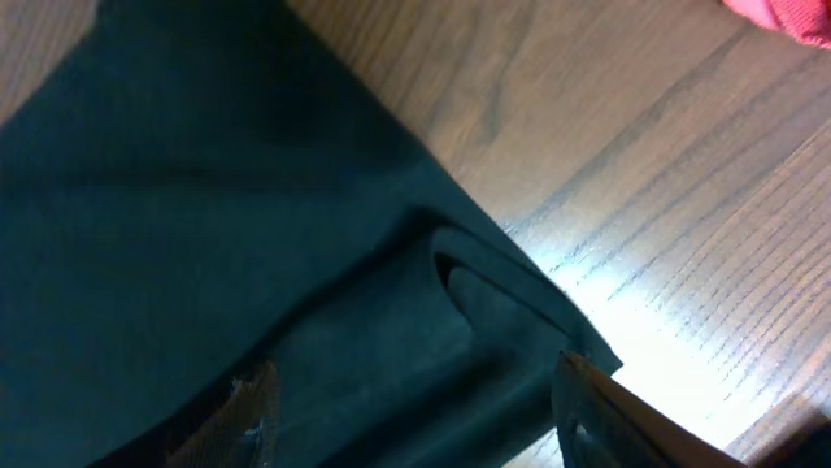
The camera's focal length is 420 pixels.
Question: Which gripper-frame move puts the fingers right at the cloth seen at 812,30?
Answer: 5.5 in to the right / 2.9 in up / 3.6 in forward

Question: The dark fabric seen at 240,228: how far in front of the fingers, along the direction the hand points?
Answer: about 3.8 in

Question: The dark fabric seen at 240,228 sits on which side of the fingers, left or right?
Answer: left

